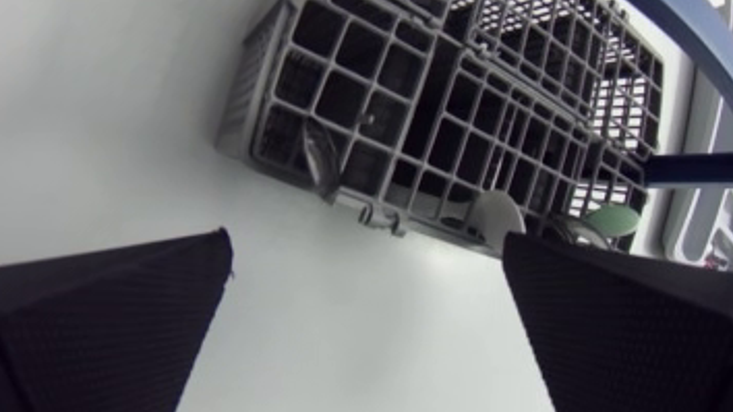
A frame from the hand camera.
- Is the point at <382, 344> more in the foreground than the point at <572, 406>?
[a] No [b] Yes
- [a]
- I'd like to know which is nearer the camera: the point at <338, 218> or the point at <440, 81>.
[a] the point at <338, 218> [b] the point at <440, 81>
- [b]
- distance camera the point at <166, 348>
[a] 8 cm [b] 13 cm
- [a]
- dist the point at <382, 344> to the point at <572, 406>?
[a] 14 cm [b] 42 cm [c] 25 cm [d] 8 cm
- [c]
- Is the point at <210, 284> farther from the camera than the point at <628, 174>, or is it the other way around?
[a] the point at <210, 284> [b] the point at <628, 174>
- [b]
- How far apart are the point at <440, 81> and the point at <166, 348> in real space, point to point?
[a] 43 cm [b] 24 cm [c] 74 cm [d] 14 cm
- [d]
